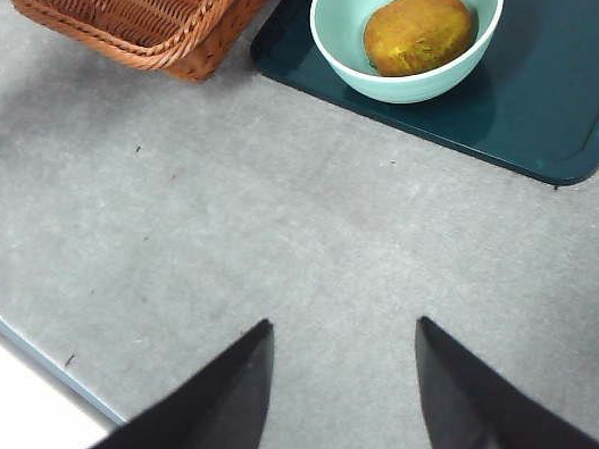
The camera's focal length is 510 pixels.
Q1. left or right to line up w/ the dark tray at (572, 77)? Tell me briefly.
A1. Confirmed: right.

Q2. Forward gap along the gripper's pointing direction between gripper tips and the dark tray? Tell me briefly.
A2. 24.5 cm.

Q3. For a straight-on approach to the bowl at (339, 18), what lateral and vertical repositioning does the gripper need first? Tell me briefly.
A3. Shift it 0.2 cm to the left and 6.8 cm up.

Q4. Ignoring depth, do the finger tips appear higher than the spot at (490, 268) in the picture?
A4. No.

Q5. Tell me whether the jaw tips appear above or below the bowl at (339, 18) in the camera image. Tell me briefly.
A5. In the camera image, the jaw tips are below the bowl at (339, 18).

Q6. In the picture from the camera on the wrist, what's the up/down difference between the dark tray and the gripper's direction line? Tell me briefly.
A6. A correction of 3.2 cm up.

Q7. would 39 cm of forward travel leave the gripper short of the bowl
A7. no

